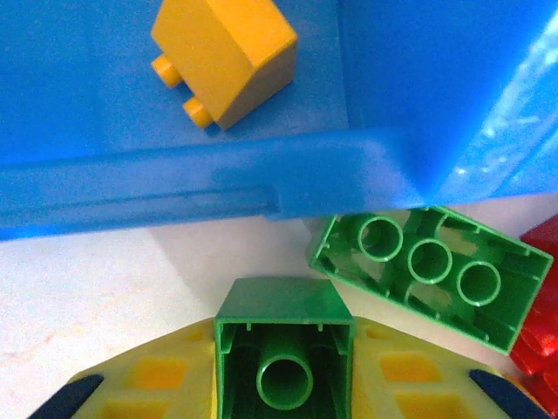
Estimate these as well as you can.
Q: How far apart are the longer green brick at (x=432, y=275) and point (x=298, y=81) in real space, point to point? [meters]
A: ~0.074 meters
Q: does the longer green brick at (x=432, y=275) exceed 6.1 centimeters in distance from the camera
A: Yes
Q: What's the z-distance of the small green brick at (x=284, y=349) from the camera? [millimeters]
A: ~80 millimeters
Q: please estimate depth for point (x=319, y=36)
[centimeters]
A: ~11.3 centimeters
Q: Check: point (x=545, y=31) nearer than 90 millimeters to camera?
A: Yes
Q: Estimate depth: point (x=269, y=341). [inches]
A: ~3.3 inches
